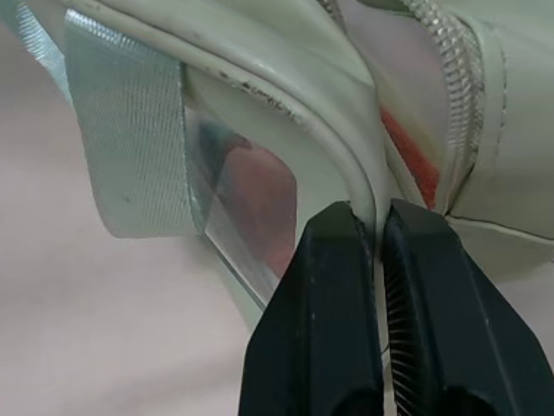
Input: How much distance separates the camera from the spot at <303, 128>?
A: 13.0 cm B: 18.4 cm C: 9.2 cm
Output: C: 9.2 cm
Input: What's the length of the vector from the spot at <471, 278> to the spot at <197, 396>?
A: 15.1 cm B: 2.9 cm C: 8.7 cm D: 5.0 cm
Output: A: 15.1 cm
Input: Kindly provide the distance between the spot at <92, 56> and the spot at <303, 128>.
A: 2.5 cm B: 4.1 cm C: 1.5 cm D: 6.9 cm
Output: B: 4.1 cm
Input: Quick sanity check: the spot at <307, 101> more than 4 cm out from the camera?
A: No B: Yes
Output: B: Yes
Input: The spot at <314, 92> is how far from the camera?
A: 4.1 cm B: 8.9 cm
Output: B: 8.9 cm
